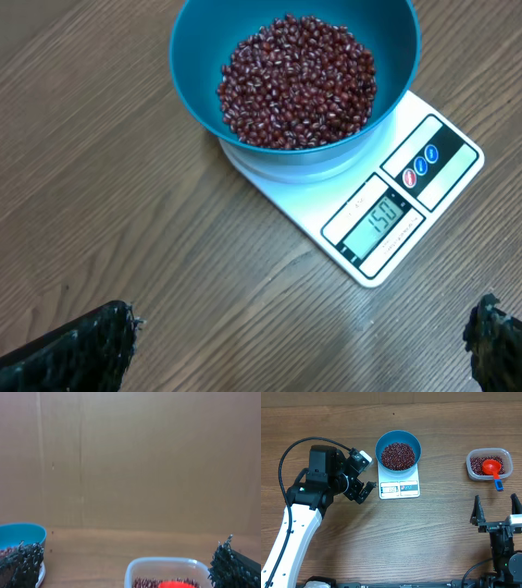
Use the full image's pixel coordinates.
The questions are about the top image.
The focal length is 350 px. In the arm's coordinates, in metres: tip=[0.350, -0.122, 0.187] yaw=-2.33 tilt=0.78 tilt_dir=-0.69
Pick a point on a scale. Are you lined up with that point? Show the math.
Scale: pixel (434, 163)
Where the gripper would land if it went straight down: (322, 316)
Error right in the picture ~ 0.094 m
Error up in the picture ~ 0.119 m
Picture right, in the arm's axes = (cos(yaw), sin(yaw)) = (cos(-2.33), sin(-2.33)) = (-0.688, -0.725)
Picture up, in the arm's axes = (-sin(yaw), cos(yaw)) = (0.725, -0.688)
Move = error right * picture right + error up * picture up = 0.094 * (-0.688, -0.725) + 0.119 * (0.725, -0.688) = (0.022, -0.150) m
Goal = tip + move = (0.350, -0.122) + (0.022, -0.150) = (0.372, -0.272) m
Length of the move = sqrt(0.022**2 + (-0.150)**2) = 0.152 m
Lined up (within 0.02 m)? 0.152 >= 0.02, so no
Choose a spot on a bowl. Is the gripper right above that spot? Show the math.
Bowl: pixel (192, 66)
Where the gripper would land if it went straight down: (322, 316)
Error right in the picture ~ -0.092 m
Error up in the picture ~ 0.174 m
Picture right, in the arm's axes = (cos(yaw), sin(yaw)) = (cos(-2.33), sin(-2.33)) = (-0.688, -0.725)
Picture up, in the arm's axes = (-sin(yaw), cos(yaw)) = (0.725, -0.688)
Move = error right * picture right + error up * picture up = -0.092 * (-0.688, -0.725) + 0.174 * (0.725, -0.688) = (0.189, -0.053) m
Goal = tip + move = (0.350, -0.122) + (0.189, -0.053) = (0.539, -0.175) m
Length of the move = sqrt(0.189**2 + (-0.053)**2) = 0.196 m
Lined up (within 0.02 m)? 0.196 >= 0.02, so no
